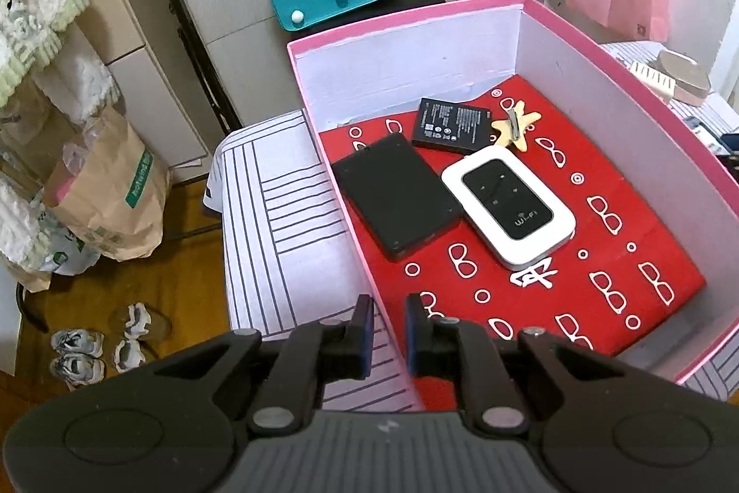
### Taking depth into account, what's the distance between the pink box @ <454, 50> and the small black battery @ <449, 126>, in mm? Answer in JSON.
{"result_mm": 67}

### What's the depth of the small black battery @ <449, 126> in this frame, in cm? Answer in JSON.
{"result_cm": 32.9}

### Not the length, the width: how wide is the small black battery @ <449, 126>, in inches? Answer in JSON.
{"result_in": 2.6}

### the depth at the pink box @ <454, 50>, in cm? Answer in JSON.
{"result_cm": 31.7}

